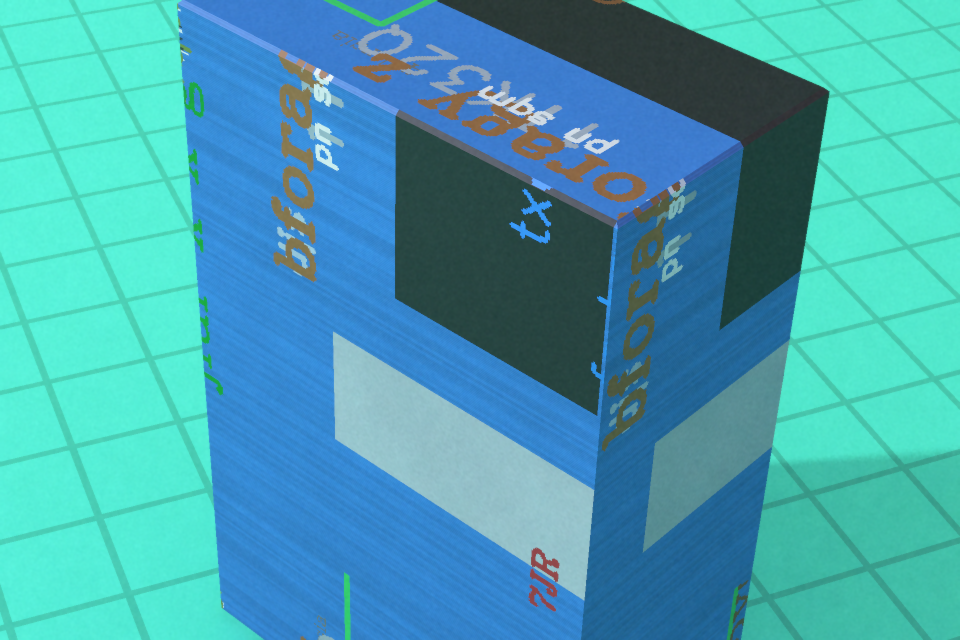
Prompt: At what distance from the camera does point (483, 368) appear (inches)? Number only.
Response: 12.7

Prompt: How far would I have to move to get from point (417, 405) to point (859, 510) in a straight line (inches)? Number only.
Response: 6.3

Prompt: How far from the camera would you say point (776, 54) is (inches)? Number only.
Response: 25.1

